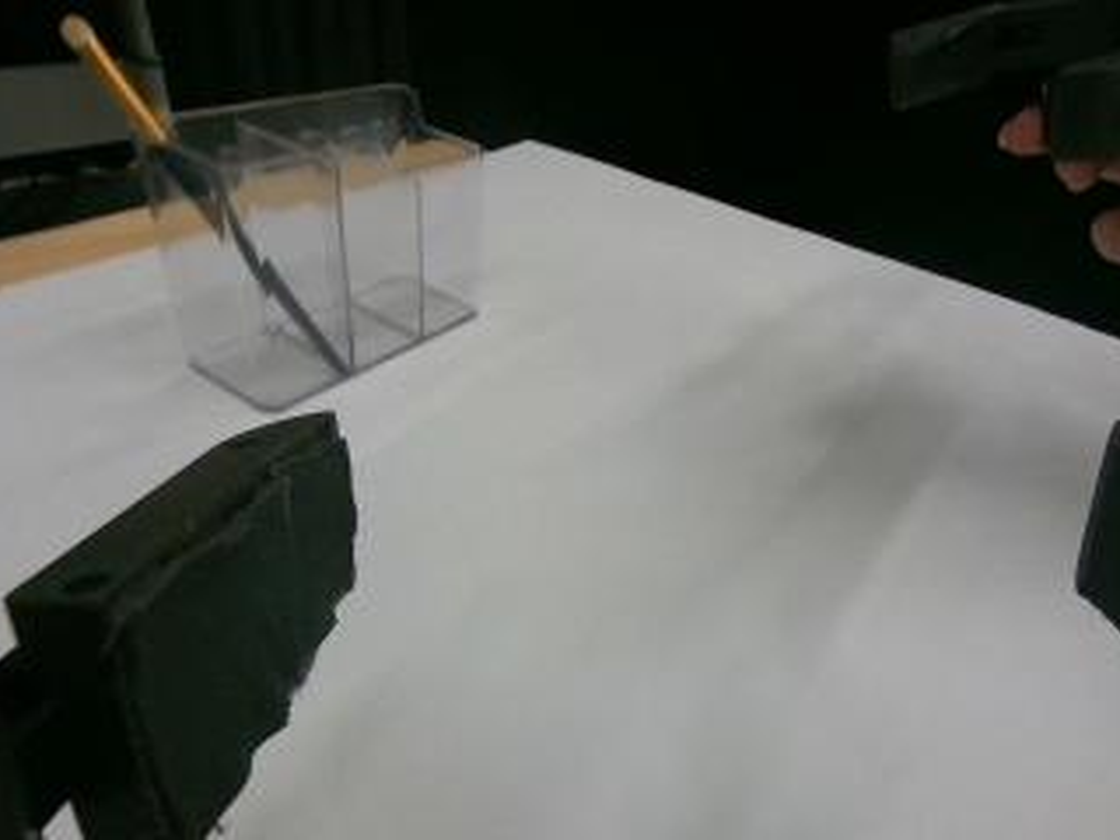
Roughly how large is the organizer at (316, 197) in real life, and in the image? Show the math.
Actual size: about 12.9 cm
Opposite edges: (169, 271), (476, 220)
Apparent size = sqrt((476 - 169)^2 + (271 - 220)^2) = 311 px
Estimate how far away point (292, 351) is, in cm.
30.5
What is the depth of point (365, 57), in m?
2.345
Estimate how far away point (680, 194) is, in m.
0.597
